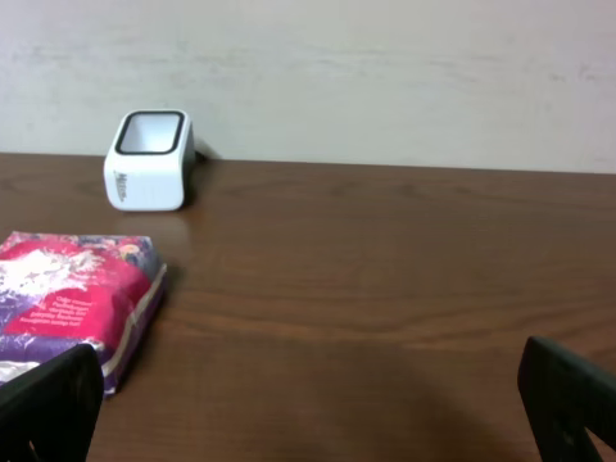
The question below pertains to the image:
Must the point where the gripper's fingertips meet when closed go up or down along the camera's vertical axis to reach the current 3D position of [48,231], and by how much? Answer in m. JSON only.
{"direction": "up", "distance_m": 0.034}

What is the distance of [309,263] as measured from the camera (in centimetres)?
39.8

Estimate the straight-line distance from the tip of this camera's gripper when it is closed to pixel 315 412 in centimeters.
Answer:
18.8

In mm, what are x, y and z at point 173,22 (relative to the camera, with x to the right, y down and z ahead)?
(-170, -264, 520)

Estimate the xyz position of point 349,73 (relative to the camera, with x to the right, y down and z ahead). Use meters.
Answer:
(0.054, -0.204, 0.539)

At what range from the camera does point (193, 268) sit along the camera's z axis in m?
0.391

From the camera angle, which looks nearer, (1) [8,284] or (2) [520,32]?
(1) [8,284]

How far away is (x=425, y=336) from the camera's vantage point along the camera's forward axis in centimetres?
32.0

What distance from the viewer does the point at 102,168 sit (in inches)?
22.96

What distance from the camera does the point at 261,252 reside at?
1.359 ft

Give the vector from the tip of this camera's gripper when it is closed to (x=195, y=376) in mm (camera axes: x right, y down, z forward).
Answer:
(-76, 66, 192)

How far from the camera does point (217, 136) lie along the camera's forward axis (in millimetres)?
595

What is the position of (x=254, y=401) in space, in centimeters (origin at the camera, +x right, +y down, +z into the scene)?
(-3.5, 11.1, 27.1)

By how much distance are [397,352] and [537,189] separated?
0.355m

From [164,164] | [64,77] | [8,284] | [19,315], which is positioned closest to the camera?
[19,315]

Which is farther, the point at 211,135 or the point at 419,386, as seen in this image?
the point at 211,135

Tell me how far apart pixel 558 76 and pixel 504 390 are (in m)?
0.433

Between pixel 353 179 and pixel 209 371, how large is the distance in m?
0.342

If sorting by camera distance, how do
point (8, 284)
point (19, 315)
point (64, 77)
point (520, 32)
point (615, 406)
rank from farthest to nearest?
point (64, 77), point (520, 32), point (8, 284), point (19, 315), point (615, 406)

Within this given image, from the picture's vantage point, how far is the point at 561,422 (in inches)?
3.26

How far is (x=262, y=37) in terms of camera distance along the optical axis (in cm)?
52.3

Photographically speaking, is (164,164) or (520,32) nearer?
(164,164)

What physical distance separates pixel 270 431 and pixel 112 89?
513 mm

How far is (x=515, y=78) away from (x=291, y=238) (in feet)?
1.176

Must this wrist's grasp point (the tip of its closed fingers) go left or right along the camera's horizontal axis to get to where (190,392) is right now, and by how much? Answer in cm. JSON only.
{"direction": "left", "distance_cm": 7.7}

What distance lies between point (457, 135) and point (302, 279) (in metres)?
0.335

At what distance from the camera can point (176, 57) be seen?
54.1 centimetres
